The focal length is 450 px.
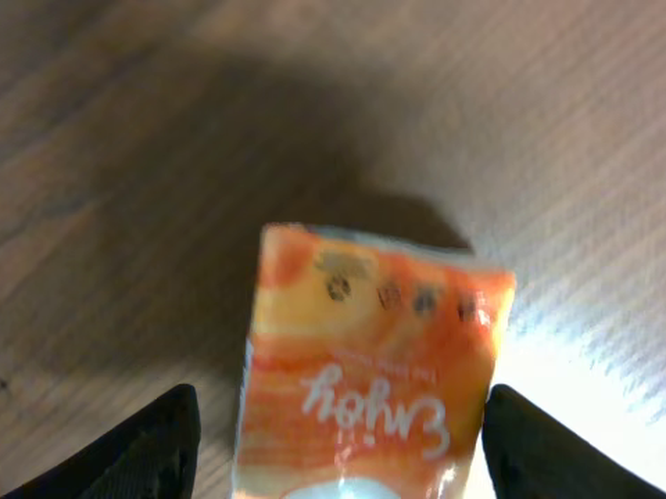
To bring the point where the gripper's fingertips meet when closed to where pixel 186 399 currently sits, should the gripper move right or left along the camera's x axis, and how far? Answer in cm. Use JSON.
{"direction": "left", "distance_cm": 3.1}

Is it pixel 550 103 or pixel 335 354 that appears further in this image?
pixel 550 103

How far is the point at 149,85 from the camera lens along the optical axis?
4.31 inches

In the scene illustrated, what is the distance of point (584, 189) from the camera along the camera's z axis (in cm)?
11.0

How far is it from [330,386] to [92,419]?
0.077 meters

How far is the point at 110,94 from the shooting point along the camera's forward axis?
0.361ft

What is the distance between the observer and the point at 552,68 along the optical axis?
4.16 inches

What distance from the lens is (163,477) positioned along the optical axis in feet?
0.270

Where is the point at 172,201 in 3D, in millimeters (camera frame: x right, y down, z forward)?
(-40, -12, 114)

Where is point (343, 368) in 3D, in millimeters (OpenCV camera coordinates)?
(2, 23, 87)

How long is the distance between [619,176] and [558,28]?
3.9 centimetres

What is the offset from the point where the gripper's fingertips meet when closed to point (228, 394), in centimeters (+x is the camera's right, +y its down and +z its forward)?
(-2.8, 0.5, 2.6)

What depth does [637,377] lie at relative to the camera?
117mm

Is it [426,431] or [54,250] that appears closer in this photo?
[426,431]

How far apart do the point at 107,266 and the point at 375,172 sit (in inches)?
2.86

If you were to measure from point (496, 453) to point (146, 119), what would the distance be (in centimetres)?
10.8

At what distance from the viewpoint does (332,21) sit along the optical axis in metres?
0.106

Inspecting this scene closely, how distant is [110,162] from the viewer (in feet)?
0.369

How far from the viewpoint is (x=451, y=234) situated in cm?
11.3

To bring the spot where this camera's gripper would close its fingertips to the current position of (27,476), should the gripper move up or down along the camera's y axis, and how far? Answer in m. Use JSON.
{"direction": "down", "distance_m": 0.030}

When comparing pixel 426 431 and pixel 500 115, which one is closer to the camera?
pixel 426 431

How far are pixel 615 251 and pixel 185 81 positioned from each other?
0.377 ft

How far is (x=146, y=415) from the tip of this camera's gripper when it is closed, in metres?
0.037

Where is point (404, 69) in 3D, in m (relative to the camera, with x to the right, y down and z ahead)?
(0.017, -0.043, 0.107)

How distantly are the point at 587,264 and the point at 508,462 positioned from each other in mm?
58
